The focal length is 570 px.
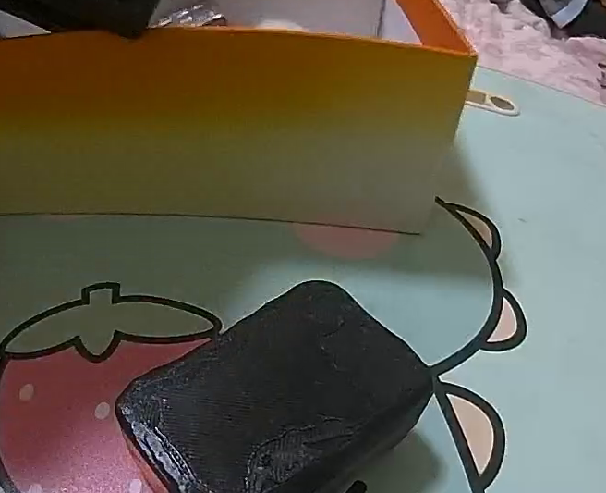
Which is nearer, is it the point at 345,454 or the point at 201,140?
the point at 345,454

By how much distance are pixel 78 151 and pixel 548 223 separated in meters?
0.172

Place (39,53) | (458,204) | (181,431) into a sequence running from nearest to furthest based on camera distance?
(181,431) < (39,53) < (458,204)

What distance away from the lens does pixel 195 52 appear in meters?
0.146

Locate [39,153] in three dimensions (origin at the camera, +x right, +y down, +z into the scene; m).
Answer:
(-0.079, -0.033, 0.163)

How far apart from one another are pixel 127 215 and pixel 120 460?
0.089 meters

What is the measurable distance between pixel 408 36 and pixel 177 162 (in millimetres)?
106

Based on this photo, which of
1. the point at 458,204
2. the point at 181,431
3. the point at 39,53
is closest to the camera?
the point at 181,431

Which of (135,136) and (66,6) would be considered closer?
(66,6)

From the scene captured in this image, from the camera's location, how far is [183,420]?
10.2 cm

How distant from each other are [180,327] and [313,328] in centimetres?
4.9

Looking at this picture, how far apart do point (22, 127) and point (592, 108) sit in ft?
0.987

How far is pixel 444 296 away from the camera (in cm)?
17.6

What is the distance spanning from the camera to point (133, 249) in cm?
17.3

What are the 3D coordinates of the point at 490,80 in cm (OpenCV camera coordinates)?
(10.6, -9.7, 30.1)

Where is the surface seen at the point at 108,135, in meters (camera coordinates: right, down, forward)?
(-0.056, -0.035, 0.162)

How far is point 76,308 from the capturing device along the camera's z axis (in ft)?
0.504

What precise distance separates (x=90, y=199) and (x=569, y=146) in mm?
223

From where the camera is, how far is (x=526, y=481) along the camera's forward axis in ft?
0.437

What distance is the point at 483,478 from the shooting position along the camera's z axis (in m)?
0.132

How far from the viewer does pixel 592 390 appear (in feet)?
0.521

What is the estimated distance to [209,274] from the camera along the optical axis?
0.169 metres
